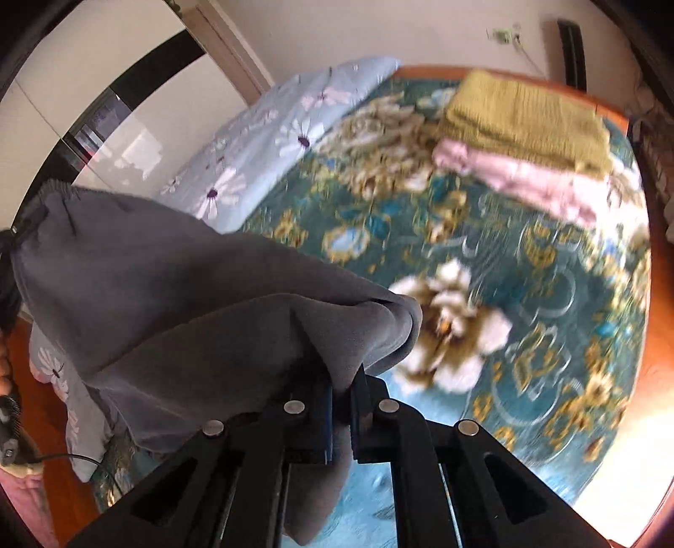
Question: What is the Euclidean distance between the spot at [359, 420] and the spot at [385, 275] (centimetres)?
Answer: 28.6

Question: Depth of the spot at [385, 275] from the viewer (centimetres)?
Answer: 34.4

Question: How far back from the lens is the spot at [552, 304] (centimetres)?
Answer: 22.4

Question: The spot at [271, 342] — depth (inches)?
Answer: 4.0

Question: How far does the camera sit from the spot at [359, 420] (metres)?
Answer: 0.071

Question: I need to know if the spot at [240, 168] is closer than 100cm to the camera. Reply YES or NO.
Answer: YES

